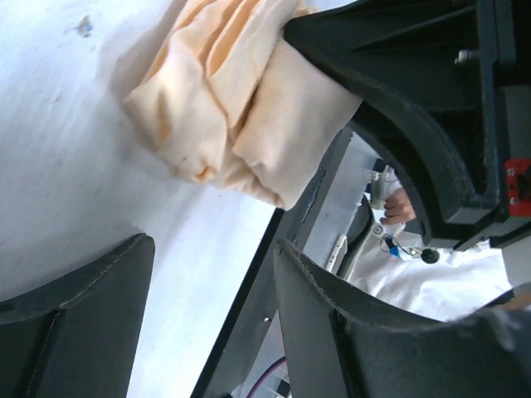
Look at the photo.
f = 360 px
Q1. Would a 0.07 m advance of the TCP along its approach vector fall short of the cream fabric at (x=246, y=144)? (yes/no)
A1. no

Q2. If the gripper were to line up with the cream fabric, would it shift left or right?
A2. right

